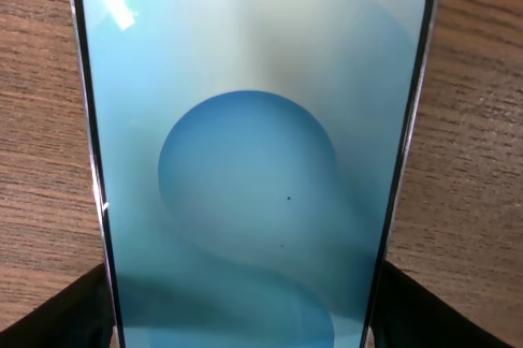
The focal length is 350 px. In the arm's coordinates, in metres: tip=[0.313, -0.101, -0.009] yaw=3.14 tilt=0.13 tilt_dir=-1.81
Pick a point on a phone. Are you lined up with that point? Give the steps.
Phone: at (252, 62)
Where the gripper would land: (238, 282)
Offset right in the picture ~ 0.002 m
Offset up in the picture ~ 0.059 m
Picture right, in the arm's axes = (cos(yaw), sin(yaw)) = (cos(3.14), sin(3.14)) = (-1.000, 0.002)
Picture up, in the arm's axes = (-sin(yaw), cos(yaw)) = (-0.002, -1.000)
Move = offset right * picture right + offset up * picture up = 0.002 * (-1.000, 0.002) + 0.059 * (-0.002, -1.000) = (-0.002, -0.059) m
Target = tip + move = (0.313, -0.101) + (-0.002, -0.059) = (0.311, -0.160) m
Distance to move = sqrt((-0.002)**2 + (-0.059)**2) = 0.059 m
Lined up (within 0.02 m)? 0.059 >= 0.02, so no
